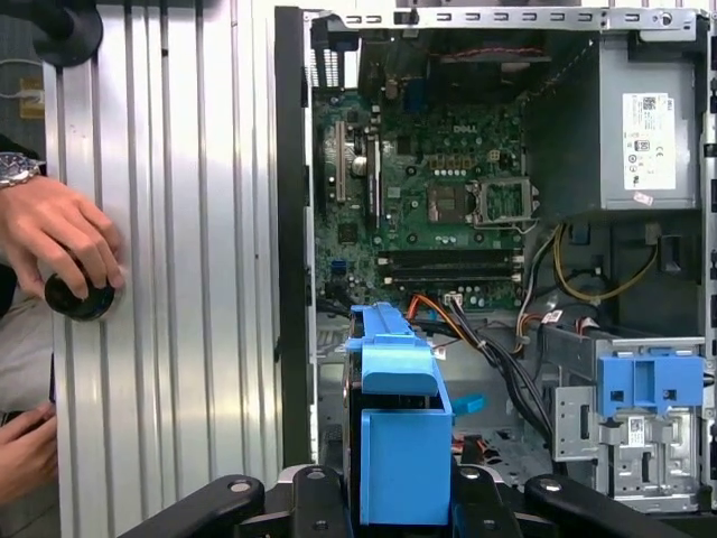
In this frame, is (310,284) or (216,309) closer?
(310,284)

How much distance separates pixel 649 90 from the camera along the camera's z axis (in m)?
0.35

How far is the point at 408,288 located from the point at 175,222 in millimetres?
275

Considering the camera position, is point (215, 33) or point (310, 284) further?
point (215, 33)

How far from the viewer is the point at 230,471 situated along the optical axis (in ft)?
1.69

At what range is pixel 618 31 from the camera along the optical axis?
0.34 m

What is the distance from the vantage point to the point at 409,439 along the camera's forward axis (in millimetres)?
105

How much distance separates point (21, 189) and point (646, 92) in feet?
1.95

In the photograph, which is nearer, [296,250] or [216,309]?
[296,250]

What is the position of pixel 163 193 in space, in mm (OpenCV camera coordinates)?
(-220, -92, 506)

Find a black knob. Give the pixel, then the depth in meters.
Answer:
(78,300), 0.455 meters

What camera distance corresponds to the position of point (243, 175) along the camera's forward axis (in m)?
0.51

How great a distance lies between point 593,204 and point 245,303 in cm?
36.6

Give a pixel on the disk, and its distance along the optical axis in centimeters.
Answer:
(398,432), 10.5 centimeters

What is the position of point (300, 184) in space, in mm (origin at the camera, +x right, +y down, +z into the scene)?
(-41, -67, 334)

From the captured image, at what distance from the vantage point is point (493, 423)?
20.39 inches

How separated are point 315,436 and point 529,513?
10.11 inches

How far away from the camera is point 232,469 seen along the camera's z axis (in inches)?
20.24

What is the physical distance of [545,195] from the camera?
0.46 meters
